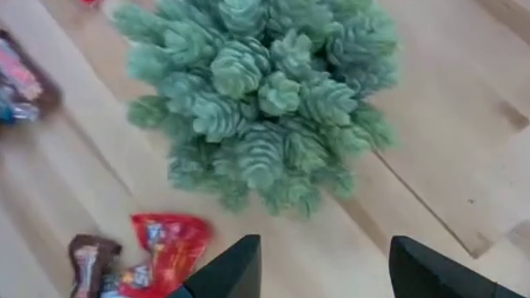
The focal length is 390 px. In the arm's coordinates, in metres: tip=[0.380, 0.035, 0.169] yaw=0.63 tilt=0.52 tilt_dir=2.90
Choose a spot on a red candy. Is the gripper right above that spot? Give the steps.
Red candy: pixel (174, 234)
Where the gripper would land: (400, 225)
Gap right in the picture ≈ -0.172 m
Gap up in the picture ≈ -0.011 m
Picture right, in the arm's axes = (cos(yaw), sin(yaw)) = (cos(0.63), sin(0.63)) = (0.808, 0.589)
Picture up, in the arm's axes = (-sin(yaw), cos(yaw)) = (-0.589, 0.808)
Move = gap right · picture right + gap up · picture up = -0.172 · (0.808, 0.589) + (-0.011) · (-0.589, 0.808) = (-0.132, -0.110) m
Goal = tip + move = (0.380, 0.035) + (-0.132, -0.110) = (0.248, -0.075) m
Length of the move = √((-0.132)² + (-0.110)²) = 0.172 m
Lined up (within 0.02 m)? 0.172 ≥ 0.02, so no
